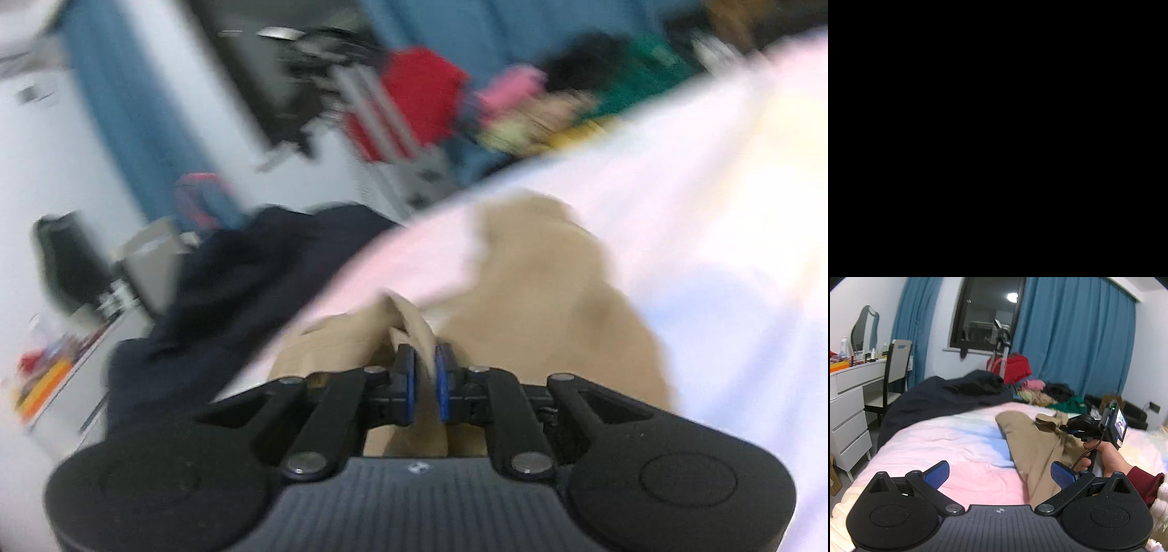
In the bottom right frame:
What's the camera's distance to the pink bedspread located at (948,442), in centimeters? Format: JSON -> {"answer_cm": 38.9}
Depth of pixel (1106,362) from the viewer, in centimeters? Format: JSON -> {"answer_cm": 160.3}
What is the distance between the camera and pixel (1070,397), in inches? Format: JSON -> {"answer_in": 57.7}
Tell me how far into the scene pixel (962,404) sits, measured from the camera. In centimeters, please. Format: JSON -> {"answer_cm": 53.5}
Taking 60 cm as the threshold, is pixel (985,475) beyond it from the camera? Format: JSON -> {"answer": false}
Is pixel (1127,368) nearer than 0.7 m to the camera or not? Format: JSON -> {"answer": false}
